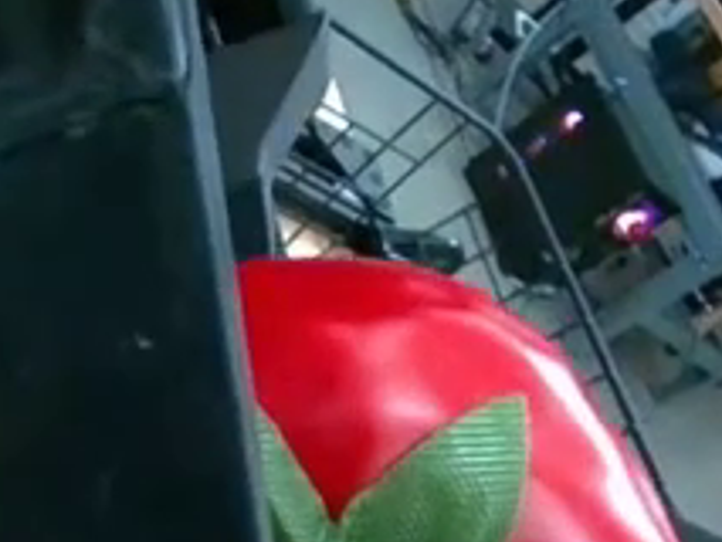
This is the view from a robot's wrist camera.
Estimate the camera's range to the spot at (313, 367). (Unit: centimetres) -> 7.9 centimetres
What distance separates the spot at (622, 194) from the camera? (Unit: centimetres) -> 327.4 centimetres
Tell me the distance from the viewpoint to the spot at (594, 116). (Unit: centimetres) -> 342.2 centimetres
How far back is the spot at (588, 49) relative to the spot at (120, 496), as seen by the camera? (Unit: centimetres) -> 374.6 centimetres
Guess how far the spot at (367, 201) is from the lens. (Unit: centimetres) -> 66.4 centimetres
Give me the range from the camera to the spot at (225, 157). (Unit: centimetres) -> 14.8 centimetres
